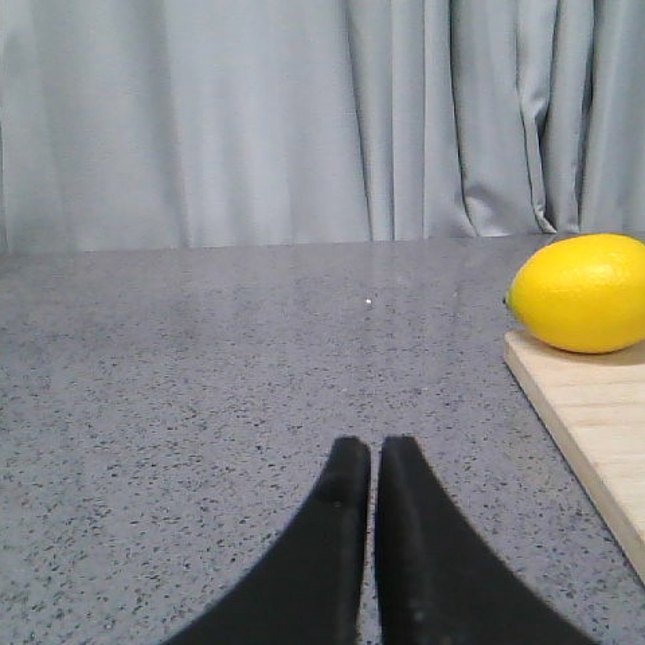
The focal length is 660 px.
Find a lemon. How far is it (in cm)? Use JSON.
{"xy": [591, 294], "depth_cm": 34.6}
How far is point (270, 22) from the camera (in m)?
0.644
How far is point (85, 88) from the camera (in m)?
0.637
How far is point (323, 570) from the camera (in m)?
0.074
